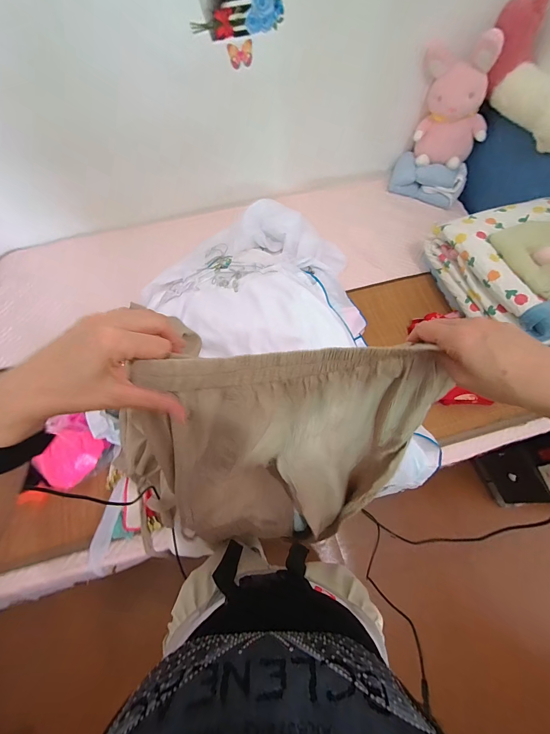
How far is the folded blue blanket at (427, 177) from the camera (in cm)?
123.7
